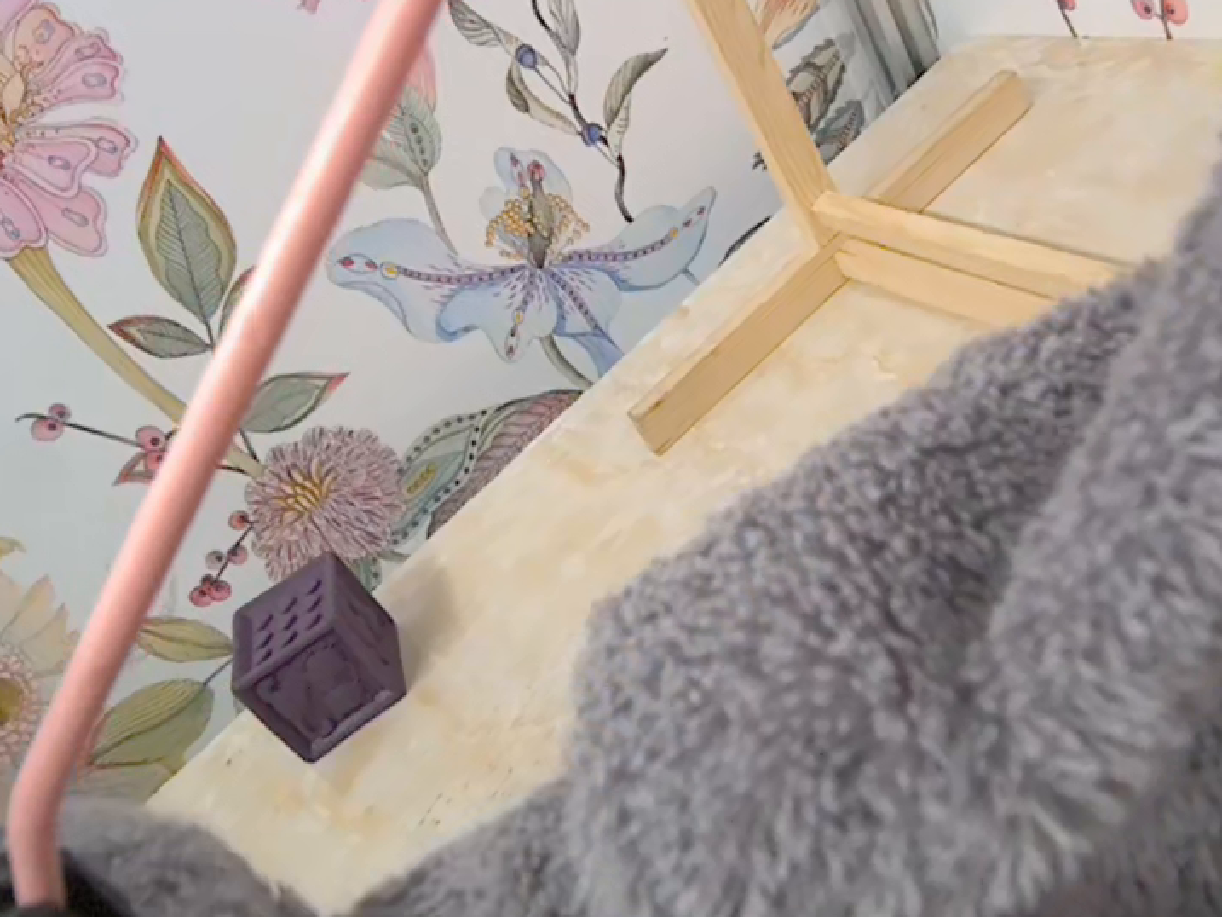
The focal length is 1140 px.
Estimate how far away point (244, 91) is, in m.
0.577
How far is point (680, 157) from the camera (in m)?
0.703
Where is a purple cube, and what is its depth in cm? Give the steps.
Location: (316, 643)
Edge pixels: (265, 591), (362, 725)
Apparent size = sqrt((362 - 265)**2 + (725 - 591)**2) = 165 px
Real size ~ 7.5 cm
Depth = focal length * real size / apparent size = 1140 * 7.5 / 165 = 51.8 cm
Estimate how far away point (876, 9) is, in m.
0.722
